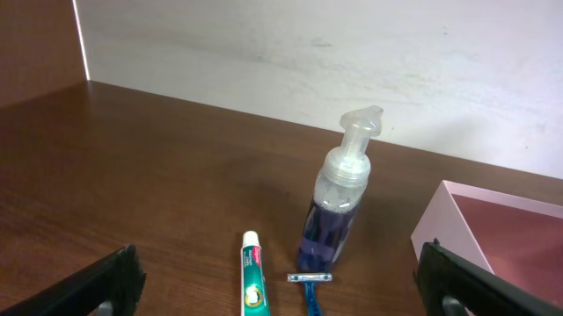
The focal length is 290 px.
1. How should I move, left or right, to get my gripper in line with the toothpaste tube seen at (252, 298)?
Left.
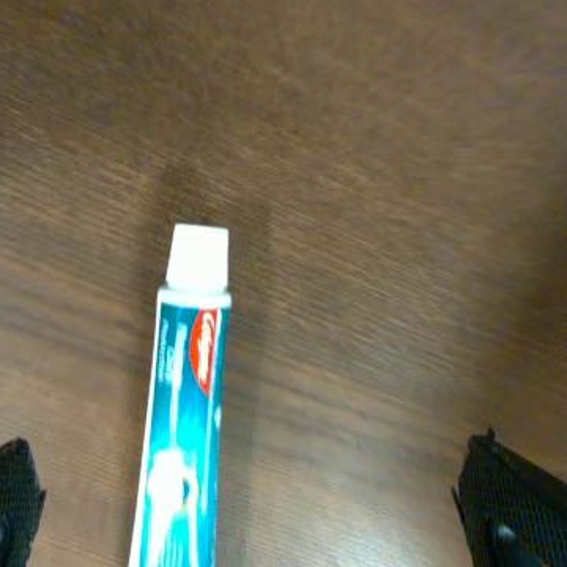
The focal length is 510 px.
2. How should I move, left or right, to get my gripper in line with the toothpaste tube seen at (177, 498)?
Left.
